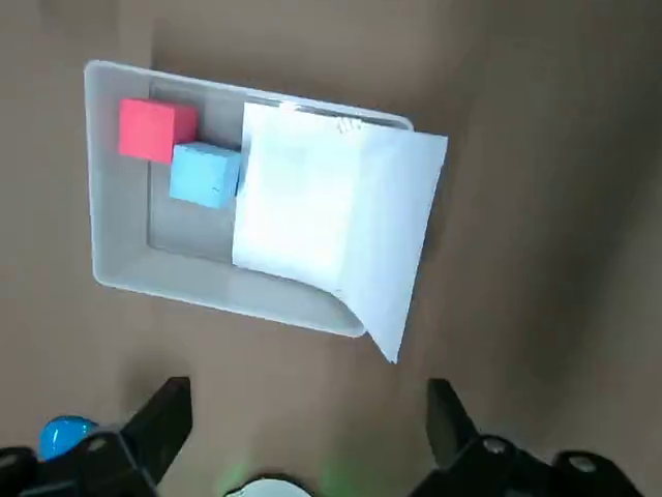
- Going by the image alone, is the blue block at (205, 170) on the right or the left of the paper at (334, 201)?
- left
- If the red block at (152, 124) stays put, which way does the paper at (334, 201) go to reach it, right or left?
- left
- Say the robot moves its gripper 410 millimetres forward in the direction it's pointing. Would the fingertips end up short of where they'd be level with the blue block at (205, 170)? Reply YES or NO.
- NO
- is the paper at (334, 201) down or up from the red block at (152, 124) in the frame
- down
